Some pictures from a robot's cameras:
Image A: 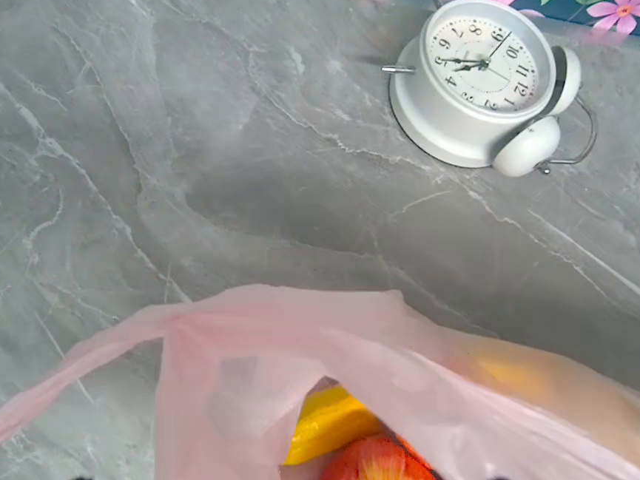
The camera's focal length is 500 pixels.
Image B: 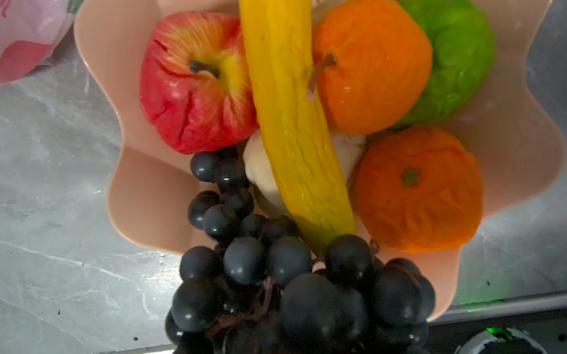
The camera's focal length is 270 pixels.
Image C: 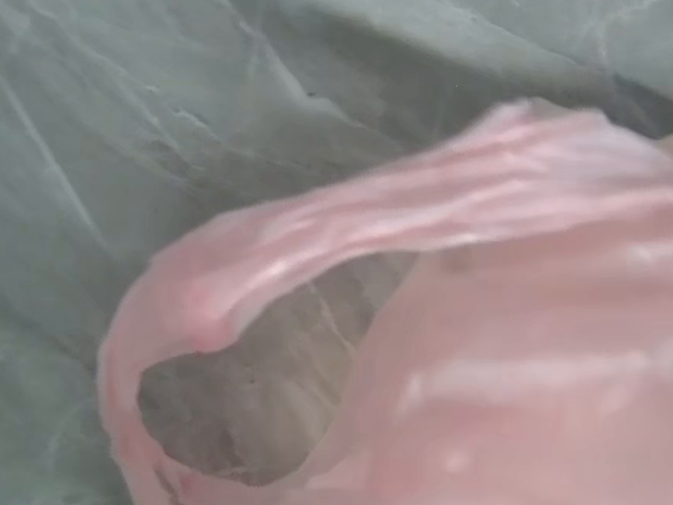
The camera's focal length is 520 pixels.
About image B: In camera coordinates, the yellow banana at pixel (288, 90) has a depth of 11.1 cm.
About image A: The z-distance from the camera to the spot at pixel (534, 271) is 37.1 cm.
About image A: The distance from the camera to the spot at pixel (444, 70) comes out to 36.0 cm.
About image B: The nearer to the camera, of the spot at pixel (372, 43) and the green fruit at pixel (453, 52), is the spot at pixel (372, 43).
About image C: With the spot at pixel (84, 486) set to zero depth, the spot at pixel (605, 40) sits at 10.3 cm.
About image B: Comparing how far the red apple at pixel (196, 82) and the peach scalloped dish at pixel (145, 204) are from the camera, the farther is the peach scalloped dish.
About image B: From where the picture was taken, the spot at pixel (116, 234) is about 21.7 cm away.
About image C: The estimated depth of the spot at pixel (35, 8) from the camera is 14.4 cm.
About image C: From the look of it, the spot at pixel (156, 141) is 15.0 cm from the camera.
